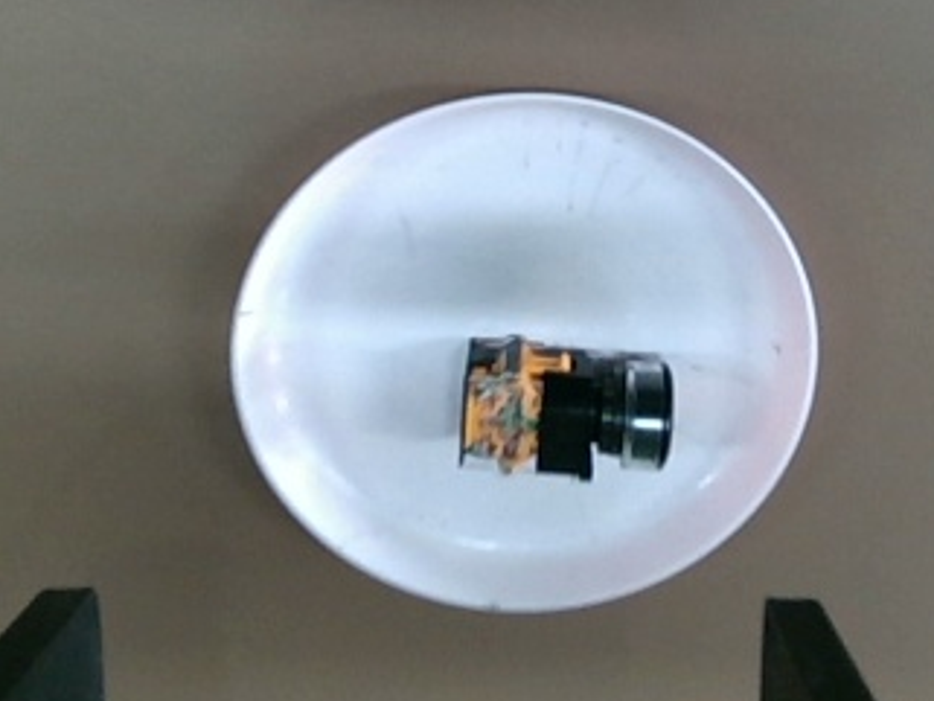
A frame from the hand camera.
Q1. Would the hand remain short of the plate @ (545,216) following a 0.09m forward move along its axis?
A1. Yes

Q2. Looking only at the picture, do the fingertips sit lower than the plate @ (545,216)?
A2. Yes

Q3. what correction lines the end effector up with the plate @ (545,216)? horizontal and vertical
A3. 0.022m to the right, 0.036m up

